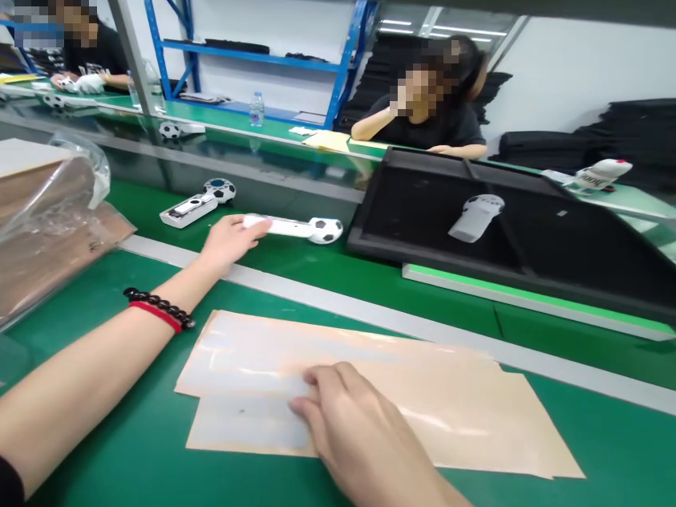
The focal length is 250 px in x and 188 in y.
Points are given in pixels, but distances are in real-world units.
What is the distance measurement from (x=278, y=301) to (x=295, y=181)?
0.491 metres

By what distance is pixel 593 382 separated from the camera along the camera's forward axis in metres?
0.352

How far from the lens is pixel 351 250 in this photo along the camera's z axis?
42.3 centimetres

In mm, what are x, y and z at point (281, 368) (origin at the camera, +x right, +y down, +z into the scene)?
(-61, 160, 255)

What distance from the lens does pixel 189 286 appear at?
251mm

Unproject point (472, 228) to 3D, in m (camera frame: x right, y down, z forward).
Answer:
(0.228, -0.058, 0.497)

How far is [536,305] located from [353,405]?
0.376 m

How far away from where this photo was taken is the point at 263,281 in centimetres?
34.0

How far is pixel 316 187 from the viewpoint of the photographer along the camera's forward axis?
686mm

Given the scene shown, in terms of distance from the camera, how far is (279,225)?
1.147ft

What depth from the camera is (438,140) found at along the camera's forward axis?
1.188 meters

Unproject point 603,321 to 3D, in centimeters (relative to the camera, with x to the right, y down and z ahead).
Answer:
(37.5, 13.1, 45.2)

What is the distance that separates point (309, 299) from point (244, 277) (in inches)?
3.91

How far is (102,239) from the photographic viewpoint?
0.955ft

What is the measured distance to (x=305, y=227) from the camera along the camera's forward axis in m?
0.393

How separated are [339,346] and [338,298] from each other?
85 millimetres

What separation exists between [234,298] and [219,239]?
0.343ft
